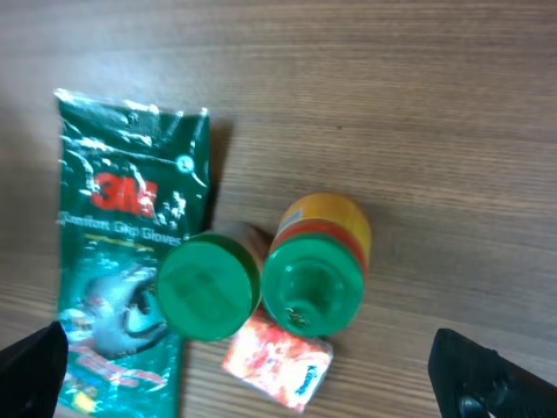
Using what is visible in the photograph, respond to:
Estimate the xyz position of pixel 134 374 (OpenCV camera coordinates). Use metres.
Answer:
(-0.129, 0.148, 0.326)

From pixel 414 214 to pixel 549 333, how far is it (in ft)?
0.408

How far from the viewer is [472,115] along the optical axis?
0.275 m

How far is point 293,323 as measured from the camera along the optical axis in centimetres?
19.4

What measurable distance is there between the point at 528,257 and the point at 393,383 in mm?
136

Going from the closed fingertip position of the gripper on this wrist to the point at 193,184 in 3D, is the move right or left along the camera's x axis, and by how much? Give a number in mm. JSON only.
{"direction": "left", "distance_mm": 61}

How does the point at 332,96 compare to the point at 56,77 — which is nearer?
the point at 332,96

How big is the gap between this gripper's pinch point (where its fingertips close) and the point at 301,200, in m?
0.182

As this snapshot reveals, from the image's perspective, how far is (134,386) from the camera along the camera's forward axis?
1.074ft

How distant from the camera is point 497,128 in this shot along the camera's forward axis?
0.273 meters

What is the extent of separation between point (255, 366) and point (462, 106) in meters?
0.246

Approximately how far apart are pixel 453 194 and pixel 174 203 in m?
0.212

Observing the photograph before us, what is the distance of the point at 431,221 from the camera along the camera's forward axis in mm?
286

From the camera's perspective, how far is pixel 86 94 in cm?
32.0

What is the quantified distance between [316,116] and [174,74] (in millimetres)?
123

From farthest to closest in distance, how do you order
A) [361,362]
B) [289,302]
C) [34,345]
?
[361,362], [289,302], [34,345]

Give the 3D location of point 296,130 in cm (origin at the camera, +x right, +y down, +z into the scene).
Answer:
(1.3, -6.1, 29.5)

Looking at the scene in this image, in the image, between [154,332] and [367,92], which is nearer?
[367,92]

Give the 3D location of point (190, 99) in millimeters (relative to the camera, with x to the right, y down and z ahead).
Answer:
(-73, -91, 306)

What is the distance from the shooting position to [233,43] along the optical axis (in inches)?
11.66

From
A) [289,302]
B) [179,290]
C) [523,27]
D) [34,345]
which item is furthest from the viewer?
[523,27]

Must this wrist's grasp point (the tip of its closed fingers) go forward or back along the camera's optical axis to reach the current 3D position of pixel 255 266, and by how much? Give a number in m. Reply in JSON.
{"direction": "forward", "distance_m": 0.149}

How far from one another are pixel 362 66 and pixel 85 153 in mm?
235

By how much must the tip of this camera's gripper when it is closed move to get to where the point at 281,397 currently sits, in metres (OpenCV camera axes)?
(0.010, 0.111, 0.196)

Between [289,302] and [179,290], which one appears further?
[179,290]

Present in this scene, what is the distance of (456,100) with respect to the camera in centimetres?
27.5

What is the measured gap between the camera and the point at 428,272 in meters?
0.290
